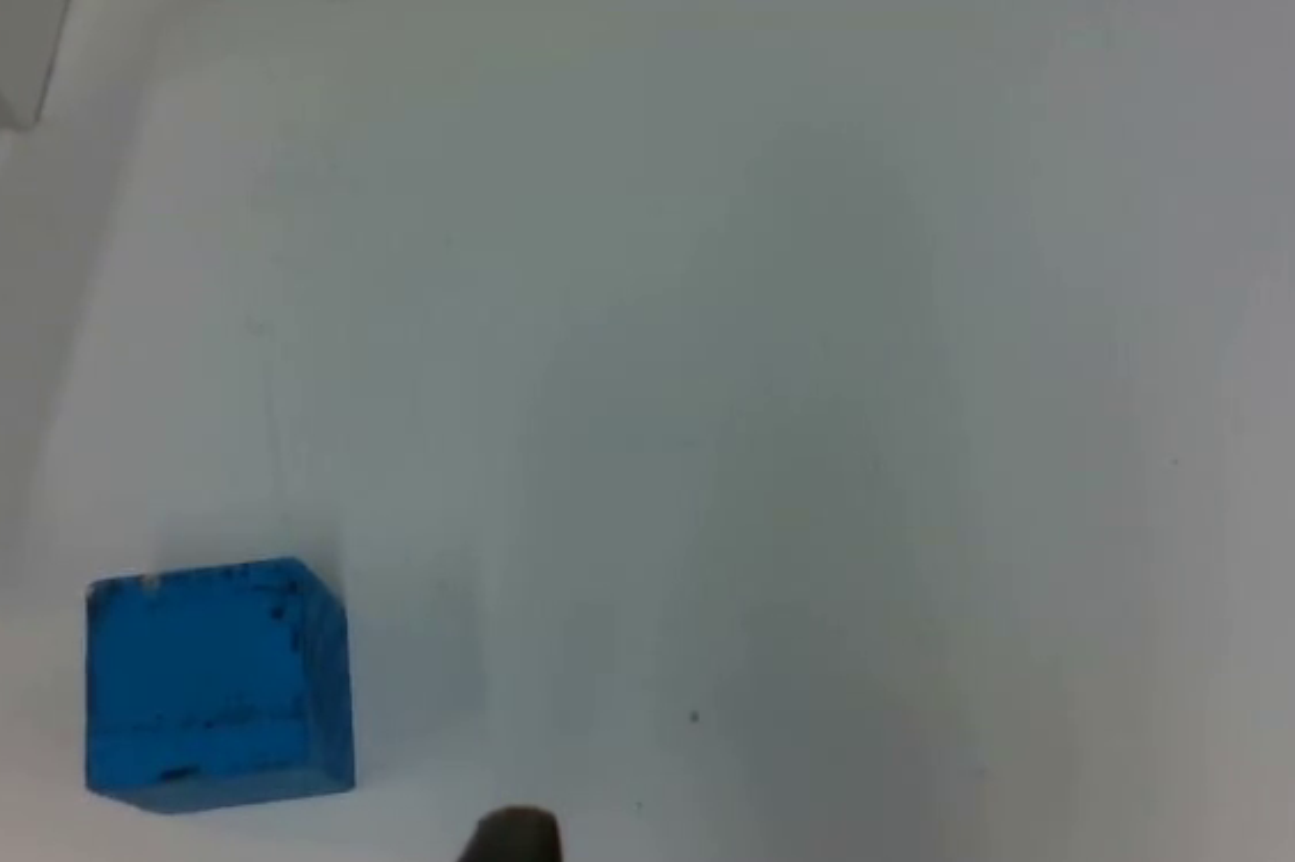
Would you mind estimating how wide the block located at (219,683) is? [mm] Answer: 65 mm
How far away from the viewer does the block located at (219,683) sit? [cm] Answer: 32.0 cm
